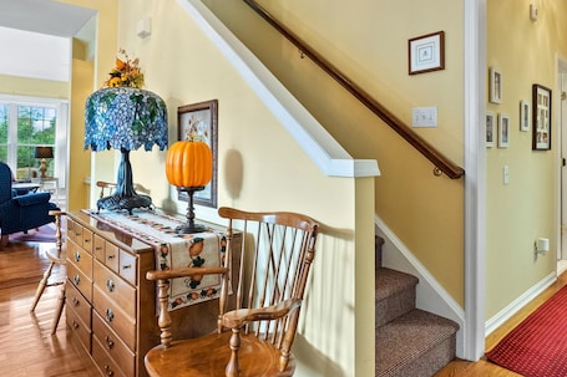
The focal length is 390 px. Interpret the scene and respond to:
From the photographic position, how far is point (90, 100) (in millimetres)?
2494

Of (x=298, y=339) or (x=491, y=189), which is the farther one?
(x=491, y=189)

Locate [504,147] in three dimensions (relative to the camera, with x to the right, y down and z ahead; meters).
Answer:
(1.50, -0.28, 2.55)

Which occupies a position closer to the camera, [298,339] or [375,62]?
[298,339]

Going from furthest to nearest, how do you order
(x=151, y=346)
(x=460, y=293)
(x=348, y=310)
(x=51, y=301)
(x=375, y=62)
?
1. (x=51, y=301)
2. (x=375, y=62)
3. (x=460, y=293)
4. (x=151, y=346)
5. (x=348, y=310)

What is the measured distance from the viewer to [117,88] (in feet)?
7.89

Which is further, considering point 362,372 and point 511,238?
point 511,238

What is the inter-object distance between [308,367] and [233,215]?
72 centimetres

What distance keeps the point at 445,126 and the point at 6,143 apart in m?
7.74

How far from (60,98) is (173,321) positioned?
23.9ft

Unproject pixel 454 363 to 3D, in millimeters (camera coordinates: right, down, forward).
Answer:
(934, 956, 2097)

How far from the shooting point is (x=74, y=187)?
4.58 metres

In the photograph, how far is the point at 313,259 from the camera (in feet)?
4.92

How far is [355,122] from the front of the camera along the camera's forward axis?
270 cm

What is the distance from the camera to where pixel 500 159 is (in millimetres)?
2534

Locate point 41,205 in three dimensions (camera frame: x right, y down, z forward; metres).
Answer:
(-3.28, 0.23, 5.56)

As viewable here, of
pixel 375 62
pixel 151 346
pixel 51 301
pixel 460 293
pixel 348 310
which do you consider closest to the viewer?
pixel 348 310

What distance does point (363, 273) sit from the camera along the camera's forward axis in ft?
4.71

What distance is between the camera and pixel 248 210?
6.40 ft

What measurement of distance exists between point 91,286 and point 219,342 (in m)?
0.93

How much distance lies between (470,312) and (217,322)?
4.45 feet

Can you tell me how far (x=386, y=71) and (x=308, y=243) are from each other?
58.9 inches

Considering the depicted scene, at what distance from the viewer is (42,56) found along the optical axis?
21.4 ft
